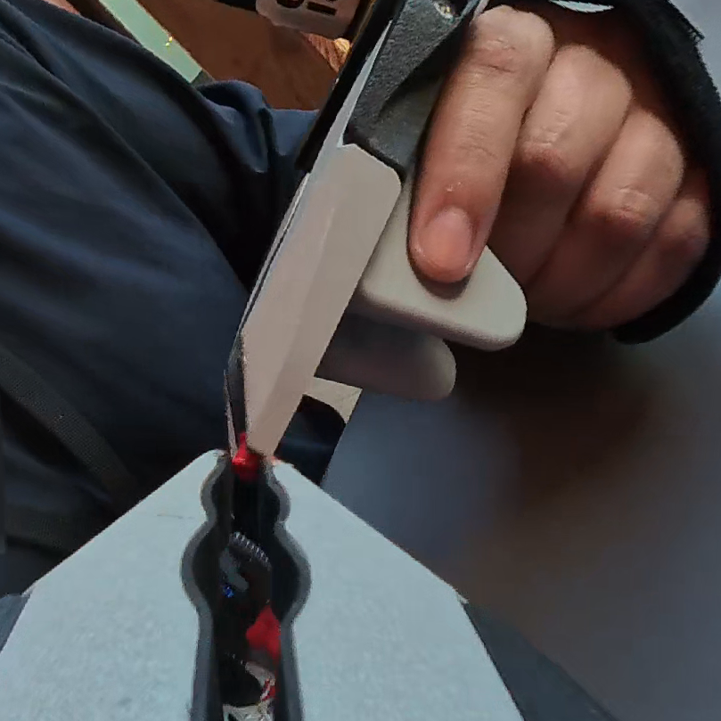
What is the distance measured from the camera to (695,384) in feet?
0.80

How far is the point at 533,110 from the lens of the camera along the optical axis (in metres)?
0.20

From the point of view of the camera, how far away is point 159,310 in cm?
34.3

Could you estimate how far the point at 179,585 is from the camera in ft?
0.30

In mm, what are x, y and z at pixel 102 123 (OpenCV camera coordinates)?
(-127, -110, 368)

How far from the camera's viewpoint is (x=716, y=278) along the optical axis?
0.22 m

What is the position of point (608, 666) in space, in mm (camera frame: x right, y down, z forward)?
(65, 82, 188)

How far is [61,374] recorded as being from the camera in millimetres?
307

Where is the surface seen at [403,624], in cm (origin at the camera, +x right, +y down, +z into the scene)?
(0.5, 3.4, 8.8)

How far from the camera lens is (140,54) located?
40.3 cm

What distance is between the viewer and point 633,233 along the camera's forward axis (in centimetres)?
20.1

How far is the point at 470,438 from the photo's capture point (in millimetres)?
313
